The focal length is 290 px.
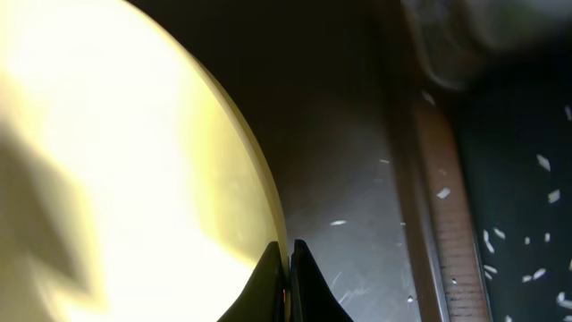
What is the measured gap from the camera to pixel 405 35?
16.6 cm

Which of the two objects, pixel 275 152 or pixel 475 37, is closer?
pixel 475 37

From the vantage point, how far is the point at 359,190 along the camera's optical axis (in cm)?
18.0

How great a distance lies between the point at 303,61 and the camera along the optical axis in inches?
7.38

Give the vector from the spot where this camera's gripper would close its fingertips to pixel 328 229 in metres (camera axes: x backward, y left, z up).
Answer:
(-0.093, -0.029, -0.010)

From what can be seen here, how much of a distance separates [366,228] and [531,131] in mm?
101

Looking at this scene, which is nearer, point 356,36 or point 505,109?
point 505,109

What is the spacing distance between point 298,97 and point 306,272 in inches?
5.32

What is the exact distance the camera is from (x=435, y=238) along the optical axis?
16.7 cm

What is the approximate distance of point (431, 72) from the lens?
0.533 ft

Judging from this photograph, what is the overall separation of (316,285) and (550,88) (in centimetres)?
16.3

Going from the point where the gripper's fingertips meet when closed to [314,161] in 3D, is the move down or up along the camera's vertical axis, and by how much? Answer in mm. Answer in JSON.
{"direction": "up", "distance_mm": 34}

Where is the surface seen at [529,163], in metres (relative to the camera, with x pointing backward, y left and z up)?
(-0.151, -0.129, -0.002)

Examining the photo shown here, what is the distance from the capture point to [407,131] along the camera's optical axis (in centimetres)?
16.9

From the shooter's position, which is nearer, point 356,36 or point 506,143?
point 506,143

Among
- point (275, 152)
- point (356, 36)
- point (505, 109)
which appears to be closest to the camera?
point (505, 109)

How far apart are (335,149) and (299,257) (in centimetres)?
11.2

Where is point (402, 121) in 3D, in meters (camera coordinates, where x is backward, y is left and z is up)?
(-0.169, -0.070, 0.023)

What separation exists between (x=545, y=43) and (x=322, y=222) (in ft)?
0.500

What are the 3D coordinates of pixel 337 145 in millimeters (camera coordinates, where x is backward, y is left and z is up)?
(-183, -34, 9)

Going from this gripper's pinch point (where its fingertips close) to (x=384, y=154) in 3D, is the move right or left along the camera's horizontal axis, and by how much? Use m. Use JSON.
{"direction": "right", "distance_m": 0.061}

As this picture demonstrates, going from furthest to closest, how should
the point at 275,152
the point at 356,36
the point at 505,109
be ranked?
the point at 275,152 → the point at 356,36 → the point at 505,109

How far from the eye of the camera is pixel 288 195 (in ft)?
0.643

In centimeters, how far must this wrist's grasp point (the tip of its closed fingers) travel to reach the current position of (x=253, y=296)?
3.0

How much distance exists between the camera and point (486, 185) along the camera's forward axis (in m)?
0.158

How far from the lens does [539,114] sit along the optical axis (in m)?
0.148

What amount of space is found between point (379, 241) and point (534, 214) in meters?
0.081
